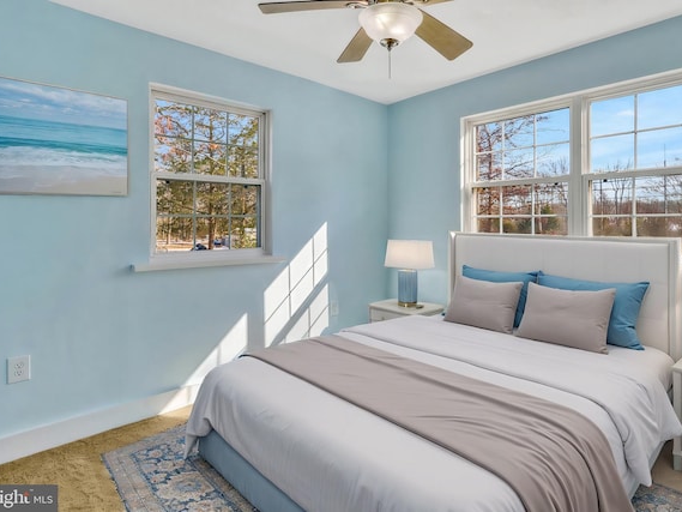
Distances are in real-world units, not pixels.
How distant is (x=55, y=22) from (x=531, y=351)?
330cm

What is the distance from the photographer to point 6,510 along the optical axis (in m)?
1.91

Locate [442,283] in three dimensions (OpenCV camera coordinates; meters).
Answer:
(0.96, 0.26, 3.99)

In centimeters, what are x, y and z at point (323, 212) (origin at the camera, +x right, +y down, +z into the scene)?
(-16, -40, 394)

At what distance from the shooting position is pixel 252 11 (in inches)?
102

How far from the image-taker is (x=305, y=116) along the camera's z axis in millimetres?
3757

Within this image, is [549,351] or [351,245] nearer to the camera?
[549,351]

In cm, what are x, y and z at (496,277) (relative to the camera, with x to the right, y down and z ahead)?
(114, 16, 308)

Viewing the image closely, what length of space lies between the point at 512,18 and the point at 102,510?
11.3ft

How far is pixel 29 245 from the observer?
2.49 m

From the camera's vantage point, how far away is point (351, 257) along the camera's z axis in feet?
13.9

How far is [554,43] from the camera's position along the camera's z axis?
2963 millimetres

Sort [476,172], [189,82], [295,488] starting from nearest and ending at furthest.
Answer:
[295,488], [189,82], [476,172]

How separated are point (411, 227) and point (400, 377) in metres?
2.50

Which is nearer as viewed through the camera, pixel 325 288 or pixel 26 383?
pixel 26 383

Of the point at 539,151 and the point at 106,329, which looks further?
the point at 539,151

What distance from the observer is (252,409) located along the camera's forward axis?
184 cm

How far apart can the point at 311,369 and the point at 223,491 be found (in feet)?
2.34

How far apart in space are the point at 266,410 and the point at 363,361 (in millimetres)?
613

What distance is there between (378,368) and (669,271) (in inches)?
73.2

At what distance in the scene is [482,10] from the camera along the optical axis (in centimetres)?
251

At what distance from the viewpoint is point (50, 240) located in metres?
2.56

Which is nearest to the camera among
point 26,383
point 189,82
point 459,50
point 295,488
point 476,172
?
point 295,488
